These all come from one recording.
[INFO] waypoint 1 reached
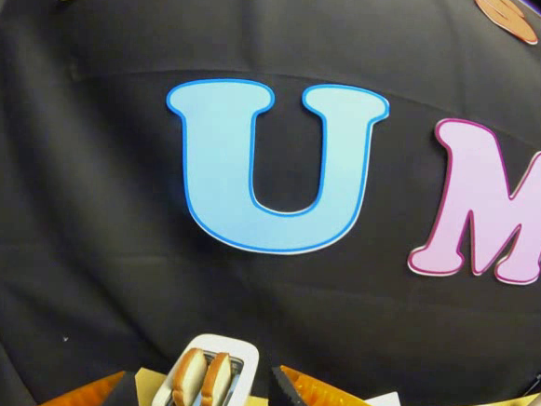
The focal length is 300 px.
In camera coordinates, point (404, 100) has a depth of 0.41 m.
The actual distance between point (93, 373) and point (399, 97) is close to 0.94 m.
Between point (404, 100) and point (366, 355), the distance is 0.51 m.
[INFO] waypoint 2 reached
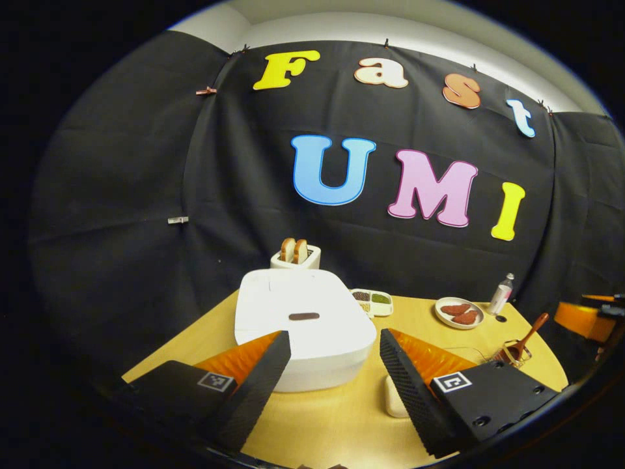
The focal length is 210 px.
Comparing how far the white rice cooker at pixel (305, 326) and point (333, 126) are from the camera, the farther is point (333, 126).
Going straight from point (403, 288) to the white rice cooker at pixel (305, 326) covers 0.63 m.
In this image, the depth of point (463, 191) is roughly 0.65 m.
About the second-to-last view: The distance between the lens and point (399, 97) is 0.41 m.
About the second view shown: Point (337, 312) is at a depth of 0.34 m.
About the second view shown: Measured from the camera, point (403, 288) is 0.78 m away.
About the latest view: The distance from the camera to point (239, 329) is 0.28 m.
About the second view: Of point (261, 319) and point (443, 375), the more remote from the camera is point (261, 319).
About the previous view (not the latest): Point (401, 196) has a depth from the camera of 0.44 m.
